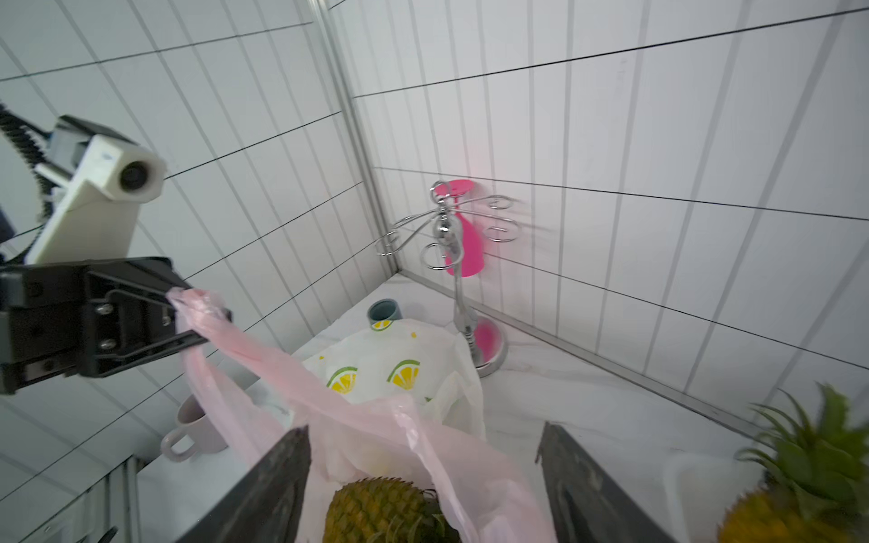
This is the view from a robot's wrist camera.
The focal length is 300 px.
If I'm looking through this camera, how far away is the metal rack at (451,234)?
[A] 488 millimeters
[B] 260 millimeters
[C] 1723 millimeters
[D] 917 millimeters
[A] 488 millimeters
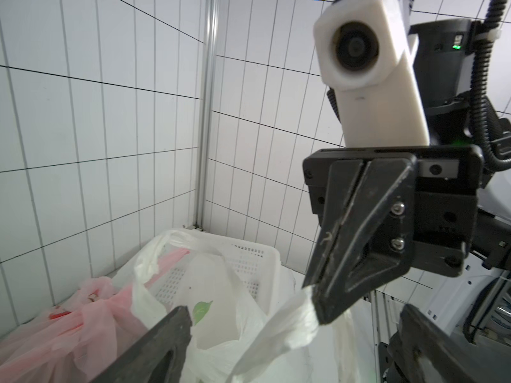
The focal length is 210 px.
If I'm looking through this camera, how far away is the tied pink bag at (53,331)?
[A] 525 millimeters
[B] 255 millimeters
[B] 255 millimeters
